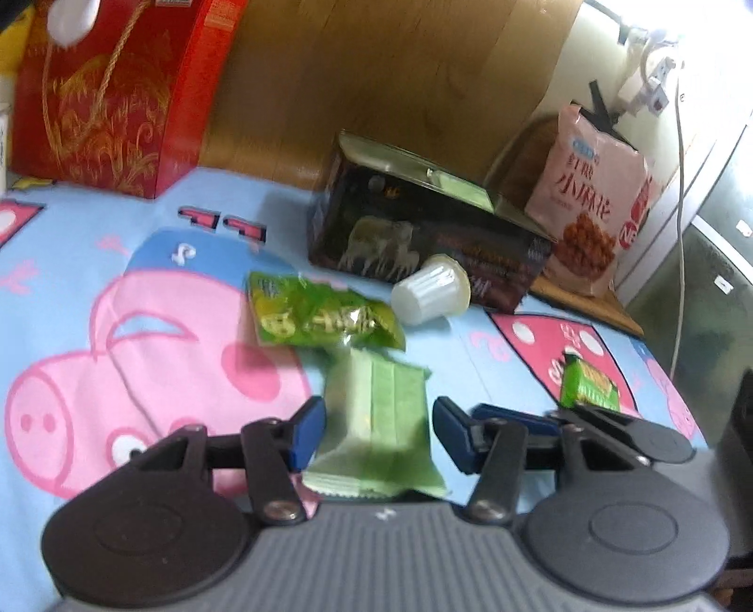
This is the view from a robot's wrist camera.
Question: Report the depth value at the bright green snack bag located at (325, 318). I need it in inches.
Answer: Somewhere near 7.5 in.

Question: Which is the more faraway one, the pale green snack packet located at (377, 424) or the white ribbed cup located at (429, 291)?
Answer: It would be the white ribbed cup.

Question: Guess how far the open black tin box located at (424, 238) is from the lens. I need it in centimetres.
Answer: About 25.4 cm from the camera.

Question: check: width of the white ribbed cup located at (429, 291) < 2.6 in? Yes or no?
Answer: yes

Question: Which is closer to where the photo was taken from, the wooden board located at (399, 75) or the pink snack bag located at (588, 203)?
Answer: Going with the wooden board.

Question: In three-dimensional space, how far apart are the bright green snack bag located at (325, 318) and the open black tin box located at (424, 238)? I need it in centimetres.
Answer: About 10.7 cm apart.

